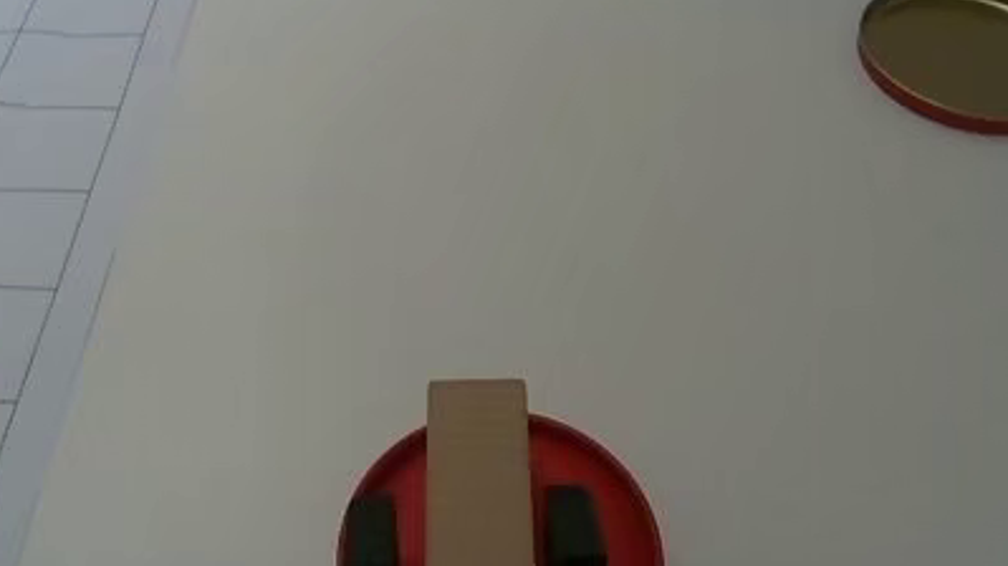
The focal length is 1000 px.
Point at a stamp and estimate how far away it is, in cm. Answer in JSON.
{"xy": [478, 524], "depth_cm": 16.3}
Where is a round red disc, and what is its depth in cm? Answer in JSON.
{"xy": [625, 509], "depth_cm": 19.7}
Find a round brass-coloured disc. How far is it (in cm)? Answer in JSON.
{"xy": [976, 51], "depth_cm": 30.0}
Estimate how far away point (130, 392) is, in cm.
23.5
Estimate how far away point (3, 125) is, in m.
0.288
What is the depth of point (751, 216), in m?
0.267
